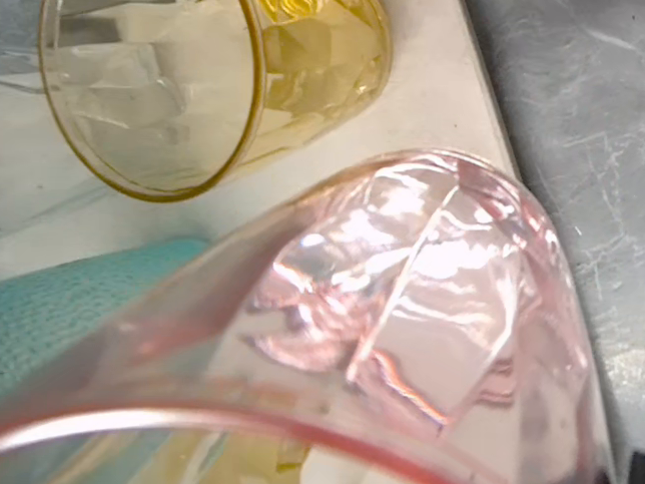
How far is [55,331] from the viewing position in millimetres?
300

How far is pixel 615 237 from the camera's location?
0.259 metres

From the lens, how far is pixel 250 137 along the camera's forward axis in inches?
8.87

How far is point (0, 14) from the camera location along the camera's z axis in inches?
16.38

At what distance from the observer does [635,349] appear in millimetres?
267

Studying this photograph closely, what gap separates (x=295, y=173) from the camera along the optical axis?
0.337 m

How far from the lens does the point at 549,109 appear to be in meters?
0.261
